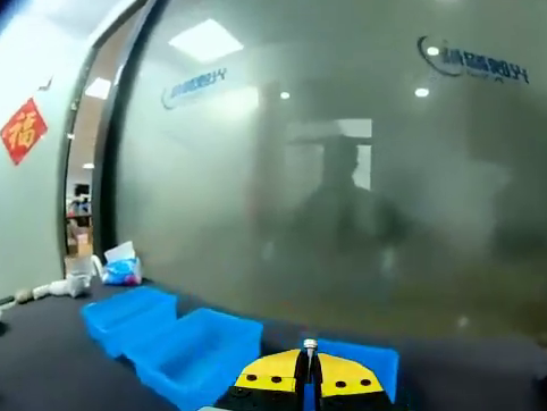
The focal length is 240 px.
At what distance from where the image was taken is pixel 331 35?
38.9 cm

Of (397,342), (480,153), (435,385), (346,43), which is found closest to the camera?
(435,385)

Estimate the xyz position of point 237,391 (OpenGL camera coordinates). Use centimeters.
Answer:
(-1.5, -6.2, -6.3)

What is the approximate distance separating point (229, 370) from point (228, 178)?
357 mm

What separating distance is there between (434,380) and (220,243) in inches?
18.14

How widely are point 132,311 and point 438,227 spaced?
22.36 inches

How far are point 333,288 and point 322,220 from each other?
12.0 cm

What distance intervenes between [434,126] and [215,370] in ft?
1.49

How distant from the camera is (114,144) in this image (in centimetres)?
72.7

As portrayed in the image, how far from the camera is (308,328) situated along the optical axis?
38.9 centimetres

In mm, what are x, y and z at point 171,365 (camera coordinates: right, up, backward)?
(-151, -209, -257)

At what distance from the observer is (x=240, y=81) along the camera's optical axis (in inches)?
18.94

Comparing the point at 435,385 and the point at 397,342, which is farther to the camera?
the point at 397,342

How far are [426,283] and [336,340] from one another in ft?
0.59

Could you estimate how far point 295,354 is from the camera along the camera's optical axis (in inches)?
3.61

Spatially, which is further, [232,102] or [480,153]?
[232,102]

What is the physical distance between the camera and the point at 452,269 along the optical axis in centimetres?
29.4

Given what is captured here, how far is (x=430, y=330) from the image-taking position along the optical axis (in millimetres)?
305

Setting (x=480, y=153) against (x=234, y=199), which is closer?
(x=480, y=153)

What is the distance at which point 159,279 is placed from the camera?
0.61 metres

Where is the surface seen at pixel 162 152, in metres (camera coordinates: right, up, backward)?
(-0.300, 0.148, -0.592)

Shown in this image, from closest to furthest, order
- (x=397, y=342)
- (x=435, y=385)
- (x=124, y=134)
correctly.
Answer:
1. (x=435, y=385)
2. (x=397, y=342)
3. (x=124, y=134)

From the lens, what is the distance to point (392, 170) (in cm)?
34.5
